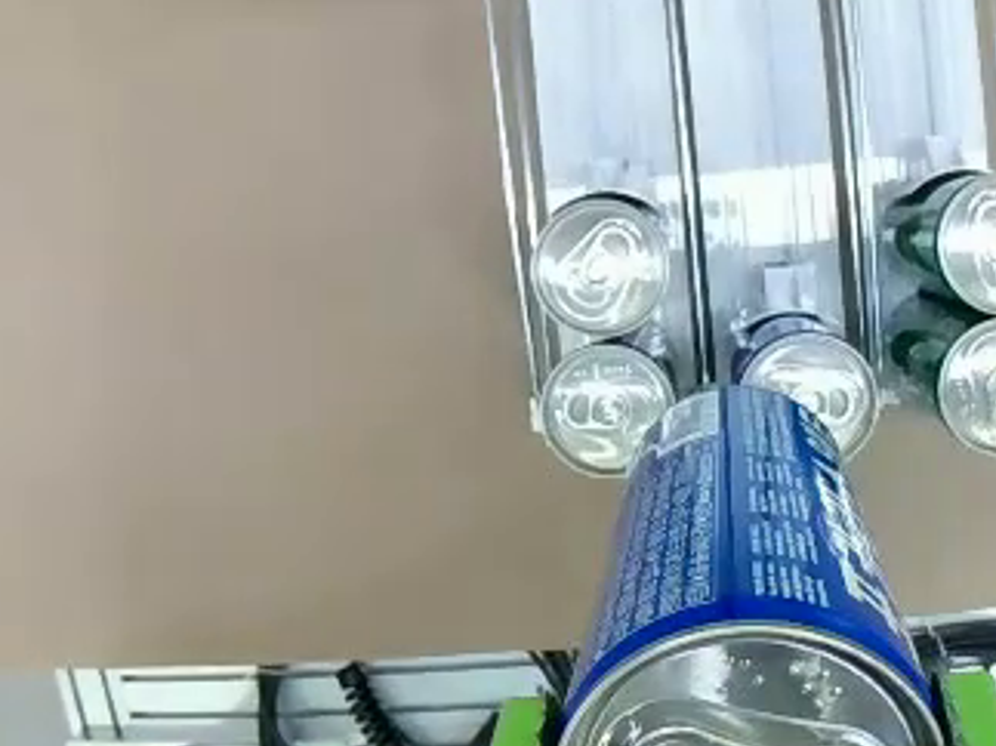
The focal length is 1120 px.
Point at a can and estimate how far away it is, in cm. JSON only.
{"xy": [991, 374], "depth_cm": 39.7}
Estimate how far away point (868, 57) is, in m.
0.50
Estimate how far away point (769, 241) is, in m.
0.52
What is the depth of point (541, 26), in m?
0.50
